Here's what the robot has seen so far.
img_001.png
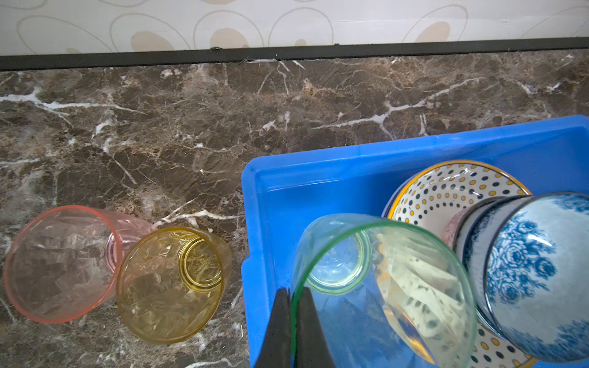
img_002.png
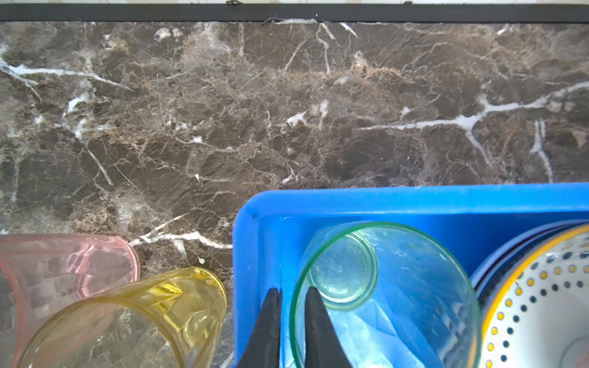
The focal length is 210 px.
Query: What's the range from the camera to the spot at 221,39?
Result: 0.206 m
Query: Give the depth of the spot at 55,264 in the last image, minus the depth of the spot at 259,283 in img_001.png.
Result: 0.026 m
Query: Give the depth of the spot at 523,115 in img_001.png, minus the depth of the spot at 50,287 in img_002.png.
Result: 0.133 m
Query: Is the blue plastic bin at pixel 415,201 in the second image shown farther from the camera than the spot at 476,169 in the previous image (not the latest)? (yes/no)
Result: No
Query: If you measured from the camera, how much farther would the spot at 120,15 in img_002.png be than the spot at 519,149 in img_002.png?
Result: 0.029 m
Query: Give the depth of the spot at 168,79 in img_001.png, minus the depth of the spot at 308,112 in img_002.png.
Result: 0.089 m
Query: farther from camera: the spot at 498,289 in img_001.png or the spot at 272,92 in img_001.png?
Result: The spot at 272,92 in img_001.png
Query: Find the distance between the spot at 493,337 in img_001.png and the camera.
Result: 0.224 m
